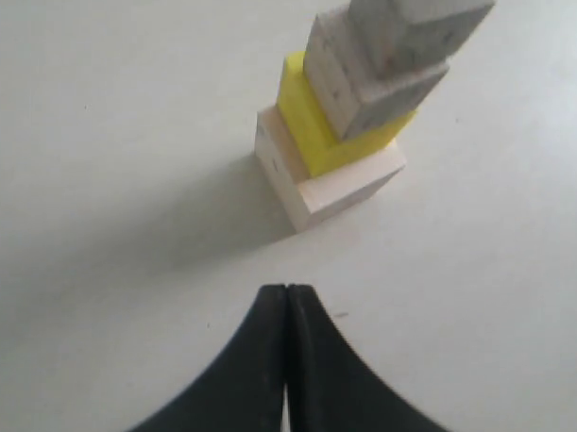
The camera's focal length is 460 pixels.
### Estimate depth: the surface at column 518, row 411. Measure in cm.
37.3 centimeters

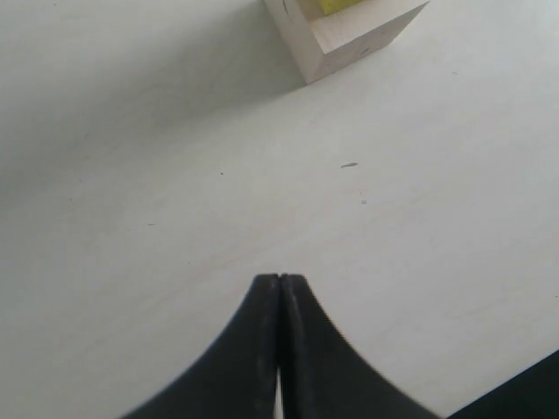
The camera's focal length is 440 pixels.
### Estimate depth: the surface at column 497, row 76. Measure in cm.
36.1 centimeters

